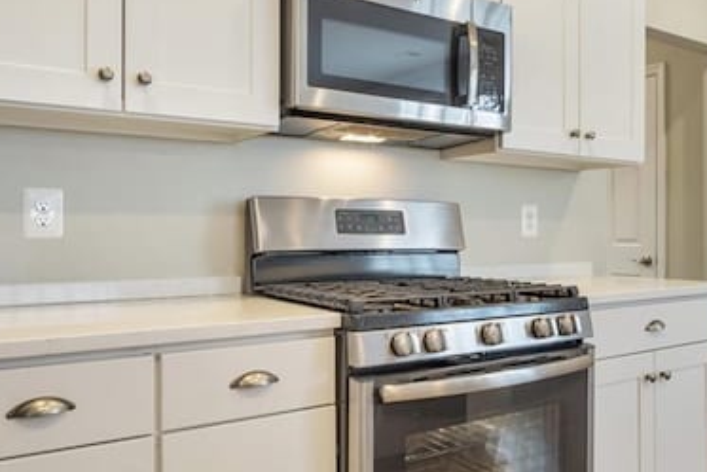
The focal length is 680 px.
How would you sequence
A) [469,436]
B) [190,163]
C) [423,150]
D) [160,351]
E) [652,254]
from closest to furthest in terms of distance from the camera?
[160,351] < [469,436] < [190,163] < [423,150] < [652,254]

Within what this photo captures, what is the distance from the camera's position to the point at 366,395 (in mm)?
1474

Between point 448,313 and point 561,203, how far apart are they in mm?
1328

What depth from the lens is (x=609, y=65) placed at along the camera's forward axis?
2365 mm

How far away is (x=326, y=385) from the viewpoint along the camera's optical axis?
4.93 ft

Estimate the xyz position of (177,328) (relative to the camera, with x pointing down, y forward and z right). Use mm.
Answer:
(175, 1335, -330)

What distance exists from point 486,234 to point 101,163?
4.39 feet

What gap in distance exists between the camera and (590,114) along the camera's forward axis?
91.6 inches

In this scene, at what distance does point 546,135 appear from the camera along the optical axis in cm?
222

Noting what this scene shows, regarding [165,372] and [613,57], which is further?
[613,57]

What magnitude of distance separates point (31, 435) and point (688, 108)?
3645mm

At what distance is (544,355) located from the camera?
1.75m

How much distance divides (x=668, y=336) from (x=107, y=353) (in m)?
1.72

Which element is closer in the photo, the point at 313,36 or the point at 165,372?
the point at 165,372

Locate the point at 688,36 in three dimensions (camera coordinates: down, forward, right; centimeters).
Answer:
(-100, 320, 168)

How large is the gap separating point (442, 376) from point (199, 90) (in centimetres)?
89

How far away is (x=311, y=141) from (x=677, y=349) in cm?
139

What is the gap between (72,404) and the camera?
4.14 ft

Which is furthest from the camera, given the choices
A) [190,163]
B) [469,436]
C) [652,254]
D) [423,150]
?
[652,254]

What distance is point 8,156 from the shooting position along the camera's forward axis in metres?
1.74

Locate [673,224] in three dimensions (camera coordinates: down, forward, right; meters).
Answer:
(-0.07, 3.79, 1.88)

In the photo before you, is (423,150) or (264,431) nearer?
(264,431)

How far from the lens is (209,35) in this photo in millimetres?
1666
